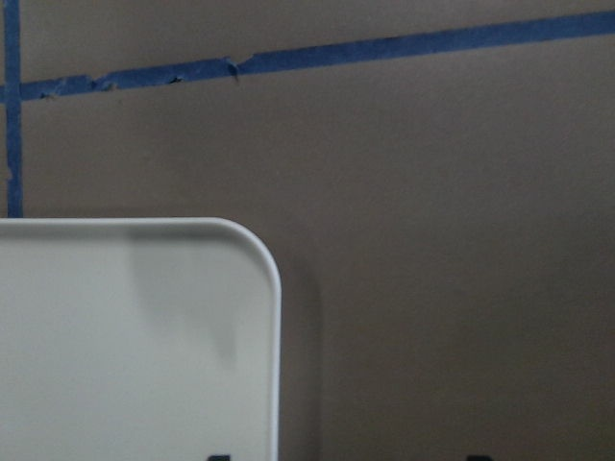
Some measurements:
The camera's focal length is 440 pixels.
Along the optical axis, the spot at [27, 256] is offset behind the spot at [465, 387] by 0.044 m.
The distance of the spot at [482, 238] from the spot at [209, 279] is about 0.128 m.
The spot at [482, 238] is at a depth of 0.195 m.
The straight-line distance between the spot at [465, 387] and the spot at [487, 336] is 0.025 m.
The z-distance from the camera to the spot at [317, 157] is 0.211 m.
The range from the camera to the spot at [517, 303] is 0.192 m.
